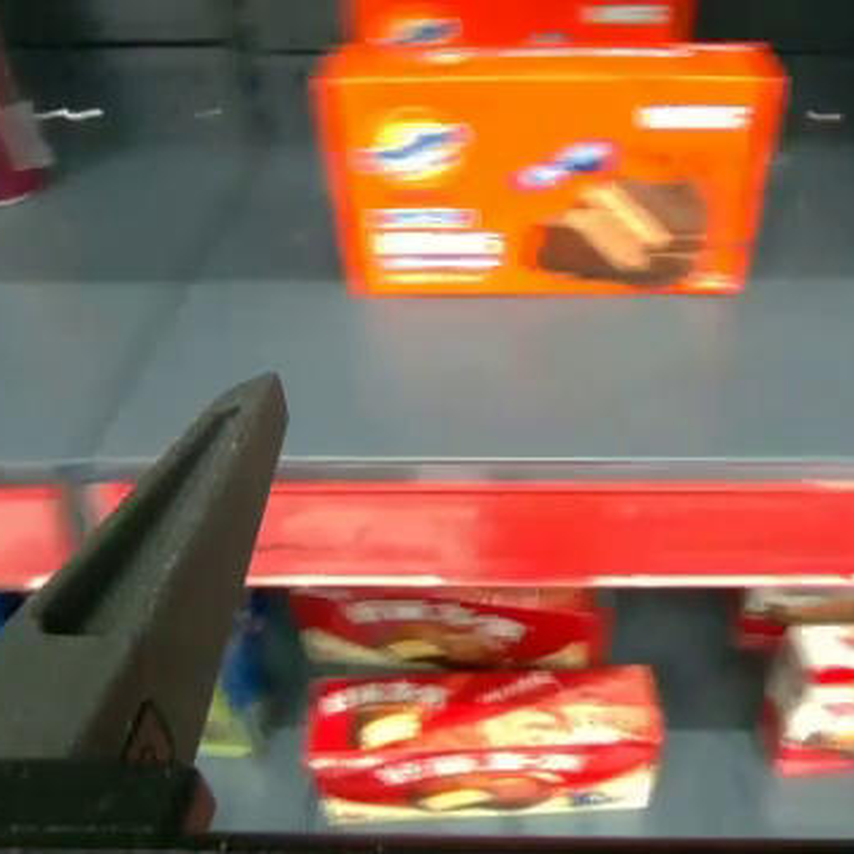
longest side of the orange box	18.1 centimeters
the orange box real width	10.2 centimeters
